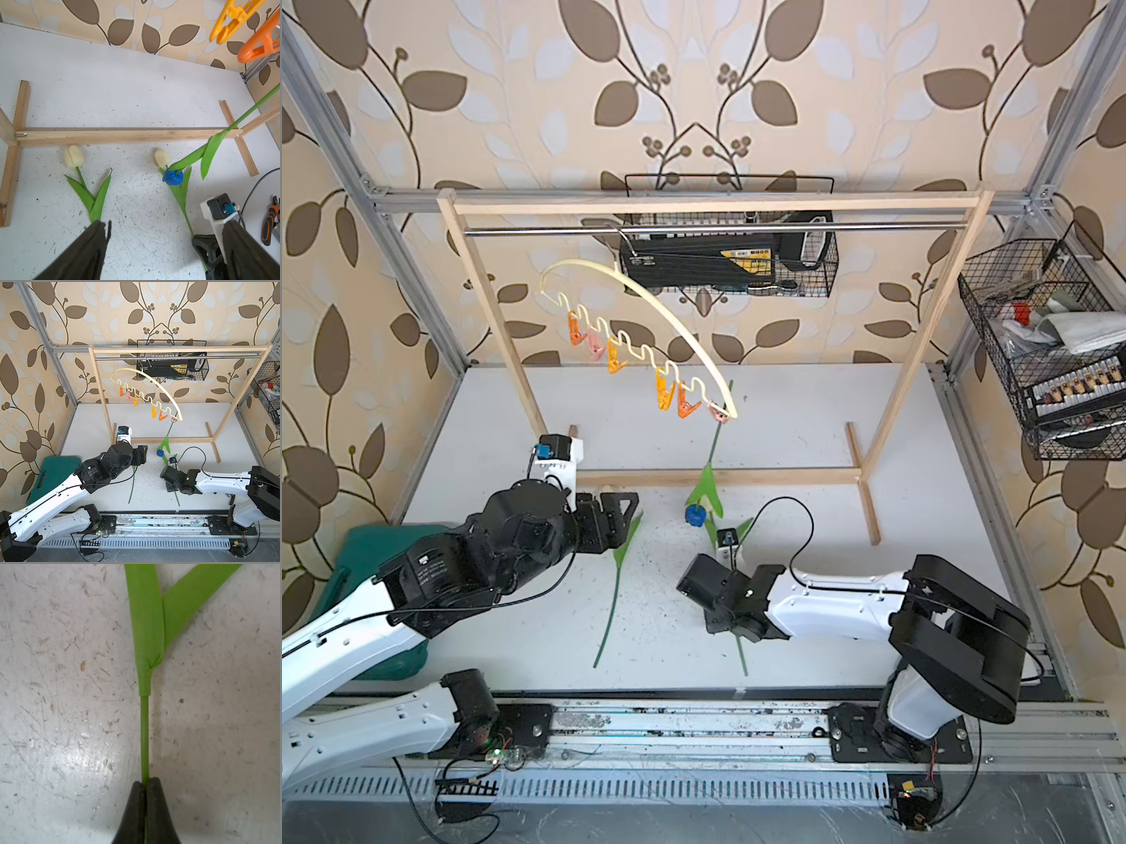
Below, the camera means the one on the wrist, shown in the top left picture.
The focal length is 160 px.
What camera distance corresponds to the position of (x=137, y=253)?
0.307 metres

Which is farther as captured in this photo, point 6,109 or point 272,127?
point 272,127

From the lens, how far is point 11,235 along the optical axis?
28.8 cm

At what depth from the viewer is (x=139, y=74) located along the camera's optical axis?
1.699 ft

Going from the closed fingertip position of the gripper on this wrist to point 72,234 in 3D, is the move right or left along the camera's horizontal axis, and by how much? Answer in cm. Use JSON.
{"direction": "left", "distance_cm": 13.3}

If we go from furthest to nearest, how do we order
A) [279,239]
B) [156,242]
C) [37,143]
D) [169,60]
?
1. [169,60]
2. [279,239]
3. [37,143]
4. [156,242]

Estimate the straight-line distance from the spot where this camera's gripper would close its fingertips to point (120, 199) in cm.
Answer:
26.3

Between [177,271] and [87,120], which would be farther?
[87,120]

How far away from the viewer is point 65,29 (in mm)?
516

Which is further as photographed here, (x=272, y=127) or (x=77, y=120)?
(x=272, y=127)

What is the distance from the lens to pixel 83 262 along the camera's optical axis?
0.074 meters

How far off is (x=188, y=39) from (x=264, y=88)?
44.8cm

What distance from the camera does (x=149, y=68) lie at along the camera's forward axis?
1.778 feet

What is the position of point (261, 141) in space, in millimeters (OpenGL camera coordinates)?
(469, -7, -531)

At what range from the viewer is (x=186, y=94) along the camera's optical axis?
535 mm

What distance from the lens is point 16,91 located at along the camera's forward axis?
1.306 ft

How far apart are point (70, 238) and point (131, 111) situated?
0.296m

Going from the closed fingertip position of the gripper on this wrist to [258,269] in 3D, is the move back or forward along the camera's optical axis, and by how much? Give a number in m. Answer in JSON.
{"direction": "back", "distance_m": 0.040}

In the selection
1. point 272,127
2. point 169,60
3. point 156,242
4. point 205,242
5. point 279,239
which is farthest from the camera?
point 272,127

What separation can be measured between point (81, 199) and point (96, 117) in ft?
0.601

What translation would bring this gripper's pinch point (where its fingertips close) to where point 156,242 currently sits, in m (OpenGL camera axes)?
(0.020, -0.146, -0.226)

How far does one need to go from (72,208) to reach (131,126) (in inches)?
8.48

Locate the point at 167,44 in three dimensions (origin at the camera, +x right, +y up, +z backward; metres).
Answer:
(0.107, 0.336, -0.573)

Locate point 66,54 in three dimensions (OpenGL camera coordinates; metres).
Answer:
(-0.198, 0.225, -0.479)

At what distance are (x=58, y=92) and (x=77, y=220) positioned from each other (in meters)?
0.282

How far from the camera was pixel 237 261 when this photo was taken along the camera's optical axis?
0.236 feet

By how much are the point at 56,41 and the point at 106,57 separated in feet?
0.440
